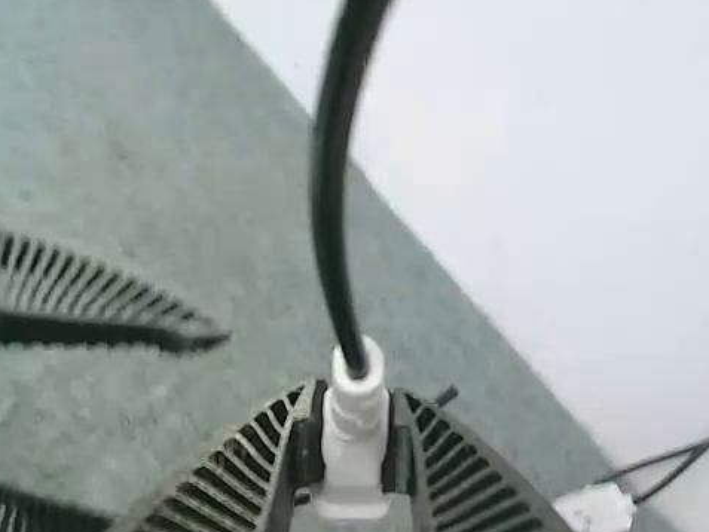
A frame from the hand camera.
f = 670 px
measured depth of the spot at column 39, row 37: 549 millimeters
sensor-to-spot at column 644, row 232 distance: 462 millimeters
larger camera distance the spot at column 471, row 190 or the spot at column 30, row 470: The spot at column 471, row 190
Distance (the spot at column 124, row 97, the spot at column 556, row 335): 395 millimeters
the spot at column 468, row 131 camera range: 532 millimeters
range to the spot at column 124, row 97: 549 millimeters
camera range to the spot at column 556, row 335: 538 millimeters
